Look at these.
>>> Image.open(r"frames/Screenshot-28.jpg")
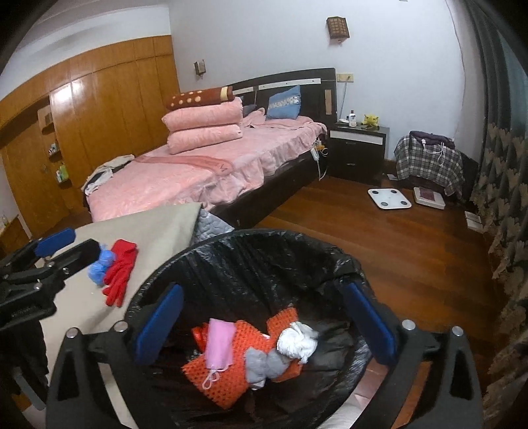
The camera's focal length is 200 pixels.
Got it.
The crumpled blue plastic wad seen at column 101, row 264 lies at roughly 31.1 cm from the camera.
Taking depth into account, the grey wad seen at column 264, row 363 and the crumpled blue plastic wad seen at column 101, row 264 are 36.3 cm apart.
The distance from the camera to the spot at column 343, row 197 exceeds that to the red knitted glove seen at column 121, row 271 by 110.8 cm.
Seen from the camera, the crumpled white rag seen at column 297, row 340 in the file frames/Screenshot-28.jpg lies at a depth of 24.6 cm.
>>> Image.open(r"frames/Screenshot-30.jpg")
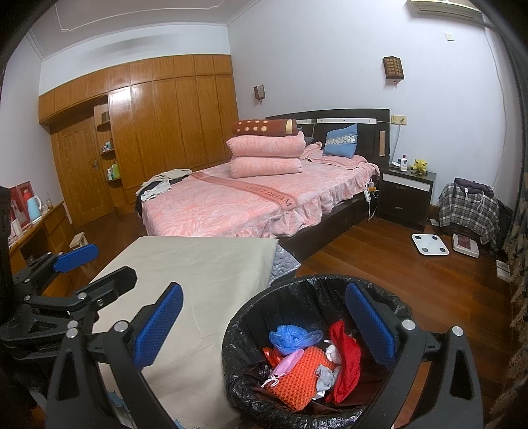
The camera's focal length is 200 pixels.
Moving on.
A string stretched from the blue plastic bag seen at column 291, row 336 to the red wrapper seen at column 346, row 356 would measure 12.5 cm.
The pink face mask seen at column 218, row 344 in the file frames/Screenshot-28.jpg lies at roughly 26.2 cm from the camera.
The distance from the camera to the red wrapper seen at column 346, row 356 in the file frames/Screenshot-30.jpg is 30.9 cm.
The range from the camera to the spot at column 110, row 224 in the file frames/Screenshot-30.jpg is 251.4 cm.
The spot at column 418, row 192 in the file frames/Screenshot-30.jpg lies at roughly 129.2 cm from the camera.
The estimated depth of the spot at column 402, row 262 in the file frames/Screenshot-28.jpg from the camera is 85.0 cm.
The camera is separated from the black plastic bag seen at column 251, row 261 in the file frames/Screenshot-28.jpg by 36.1 cm.
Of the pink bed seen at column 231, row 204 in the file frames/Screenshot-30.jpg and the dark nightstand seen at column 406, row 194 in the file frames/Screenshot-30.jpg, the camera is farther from the dark nightstand.
